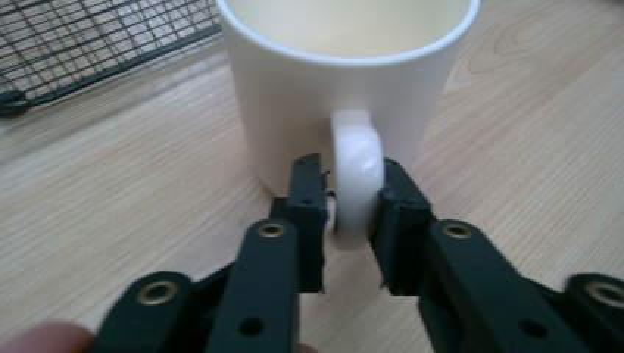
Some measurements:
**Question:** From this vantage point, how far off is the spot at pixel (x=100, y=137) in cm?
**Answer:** 18.1 cm.

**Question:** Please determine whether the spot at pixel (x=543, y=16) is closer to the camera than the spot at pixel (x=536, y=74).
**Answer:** Nope.

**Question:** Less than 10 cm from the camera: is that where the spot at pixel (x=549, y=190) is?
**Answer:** Nope.

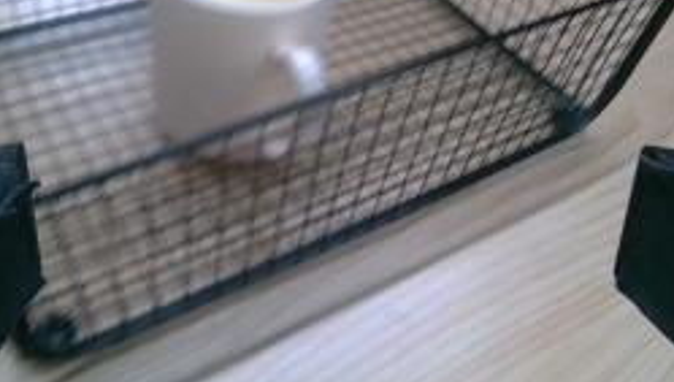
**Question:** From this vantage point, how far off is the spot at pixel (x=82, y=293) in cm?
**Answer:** 23.4 cm.

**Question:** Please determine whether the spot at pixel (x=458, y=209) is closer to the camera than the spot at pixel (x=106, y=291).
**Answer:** Nope.

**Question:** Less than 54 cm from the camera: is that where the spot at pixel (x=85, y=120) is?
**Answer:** Yep.

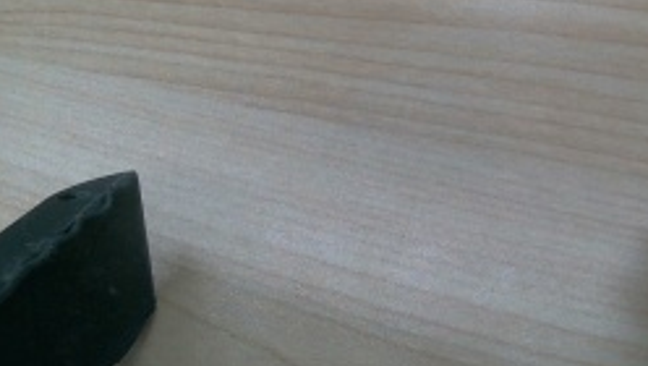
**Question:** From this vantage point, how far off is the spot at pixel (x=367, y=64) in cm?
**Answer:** 12.6 cm.

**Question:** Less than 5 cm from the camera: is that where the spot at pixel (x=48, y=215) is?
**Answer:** Nope.

